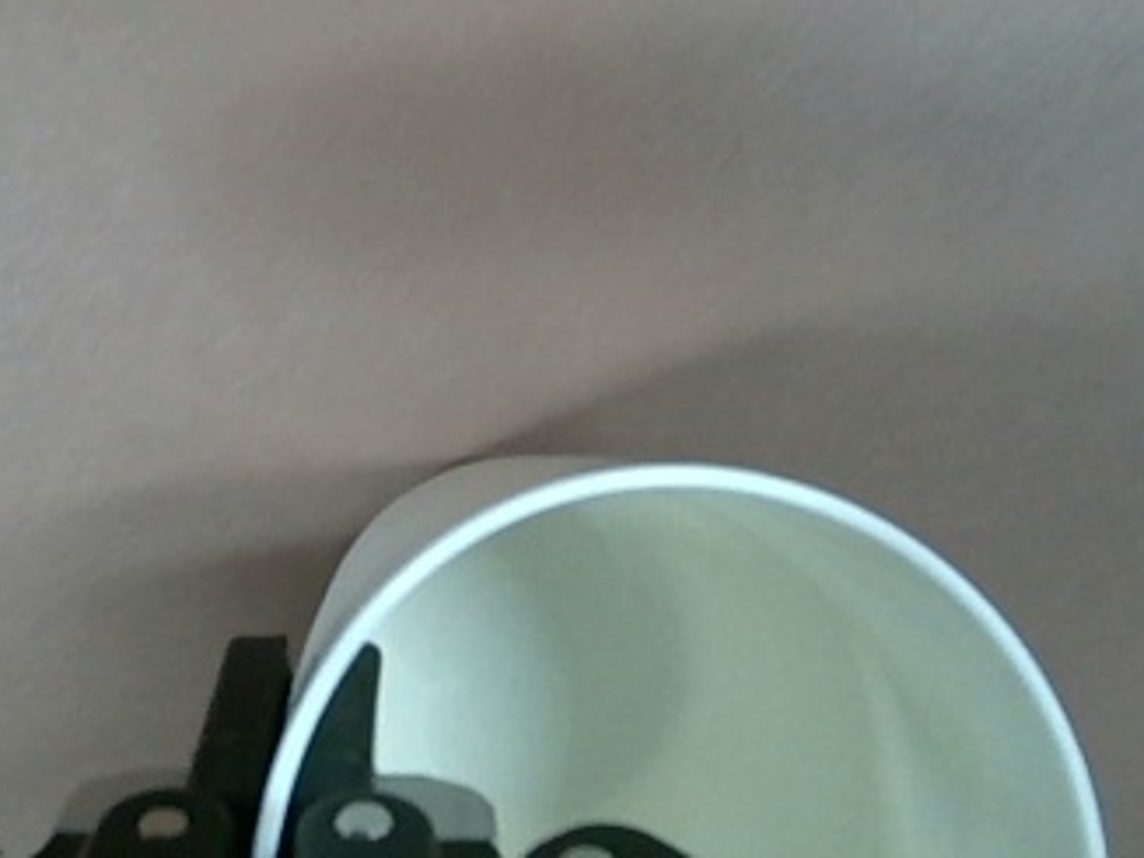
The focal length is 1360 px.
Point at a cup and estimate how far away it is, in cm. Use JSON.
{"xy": [708, 660], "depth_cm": 18.7}
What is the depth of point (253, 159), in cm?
20.0
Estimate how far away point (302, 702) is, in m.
0.129
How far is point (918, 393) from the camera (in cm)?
20.3
